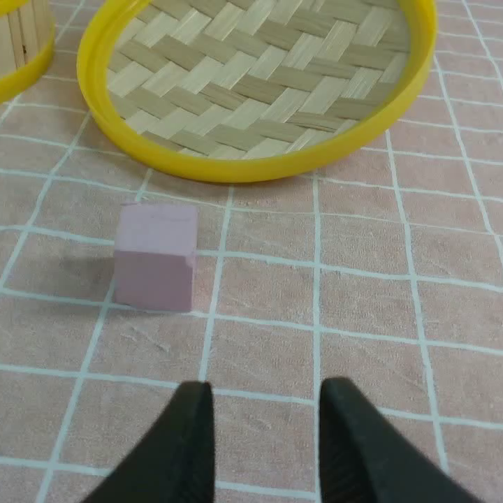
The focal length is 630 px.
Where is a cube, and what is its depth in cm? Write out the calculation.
Position in the image: (155, 255)
Edges: (149, 309), (159, 203)
Span in pixels = √((159 - 149)² + (309 - 203)²) = 106 px
Physical span ≈ 4.8 cm
Depth = focal length × physical span / span in pixels = 630 × 4.8 / 106 = 28.5 cm
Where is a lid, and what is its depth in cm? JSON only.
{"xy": [253, 84], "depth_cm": 41.1}
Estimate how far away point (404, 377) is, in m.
0.268
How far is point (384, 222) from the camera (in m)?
0.344
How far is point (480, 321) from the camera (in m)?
0.295
